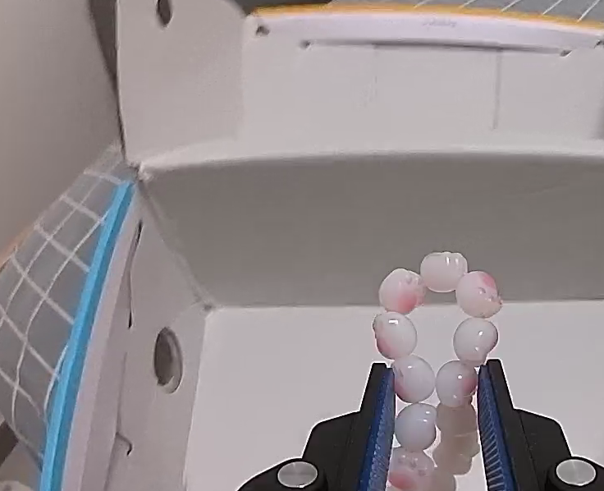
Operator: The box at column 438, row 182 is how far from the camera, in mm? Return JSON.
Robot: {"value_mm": 222}
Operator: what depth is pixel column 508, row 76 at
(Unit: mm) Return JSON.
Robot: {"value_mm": 401}
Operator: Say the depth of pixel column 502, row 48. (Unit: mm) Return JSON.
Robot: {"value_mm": 396}
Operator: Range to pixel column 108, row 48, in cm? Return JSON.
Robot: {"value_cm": 73}
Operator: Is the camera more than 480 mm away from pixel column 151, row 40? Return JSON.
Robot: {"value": false}
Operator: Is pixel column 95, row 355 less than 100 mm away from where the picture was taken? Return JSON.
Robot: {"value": false}
